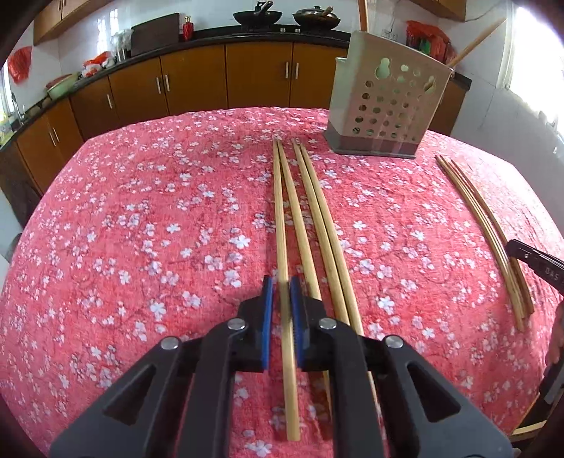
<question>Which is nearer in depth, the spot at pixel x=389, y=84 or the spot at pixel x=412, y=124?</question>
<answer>The spot at pixel x=389, y=84.</answer>
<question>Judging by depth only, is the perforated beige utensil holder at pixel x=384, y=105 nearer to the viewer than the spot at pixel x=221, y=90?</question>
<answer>Yes.</answer>
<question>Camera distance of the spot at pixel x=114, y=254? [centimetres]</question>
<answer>~13.3 cm.</answer>
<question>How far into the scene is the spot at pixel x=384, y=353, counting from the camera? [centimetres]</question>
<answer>~6.1 cm.</answer>
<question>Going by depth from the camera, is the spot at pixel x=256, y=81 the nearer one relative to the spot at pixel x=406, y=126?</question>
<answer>No.</answer>
